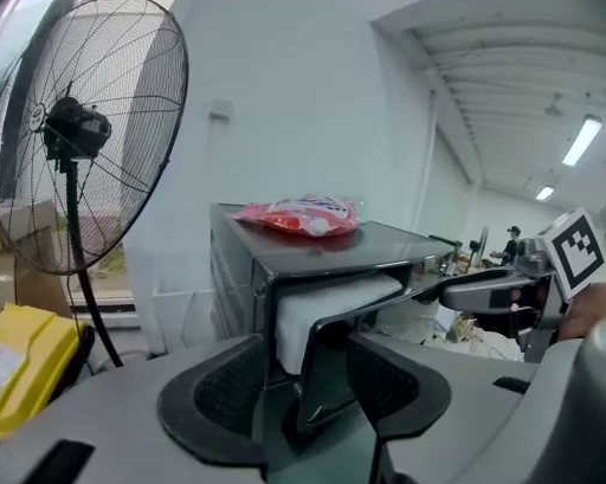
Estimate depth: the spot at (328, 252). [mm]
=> 156 mm
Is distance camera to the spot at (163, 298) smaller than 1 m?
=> Yes
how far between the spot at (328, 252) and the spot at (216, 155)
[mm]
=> 784 mm
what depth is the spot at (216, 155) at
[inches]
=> 27.7 in
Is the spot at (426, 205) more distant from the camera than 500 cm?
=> No
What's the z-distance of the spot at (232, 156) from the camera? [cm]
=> 74.3 cm
